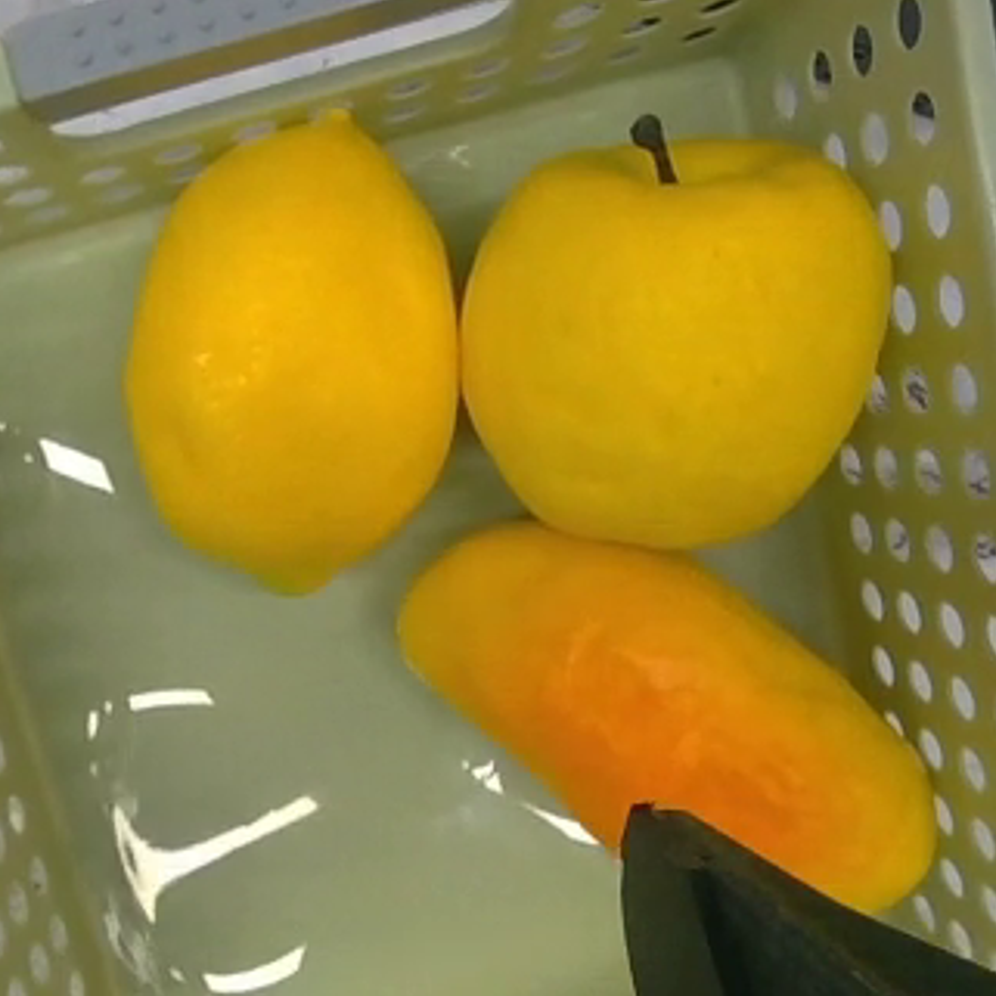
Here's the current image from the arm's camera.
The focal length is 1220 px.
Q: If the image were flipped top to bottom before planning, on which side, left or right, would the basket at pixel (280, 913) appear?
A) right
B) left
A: B
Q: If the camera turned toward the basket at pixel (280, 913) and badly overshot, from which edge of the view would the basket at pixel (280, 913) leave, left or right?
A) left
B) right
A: B
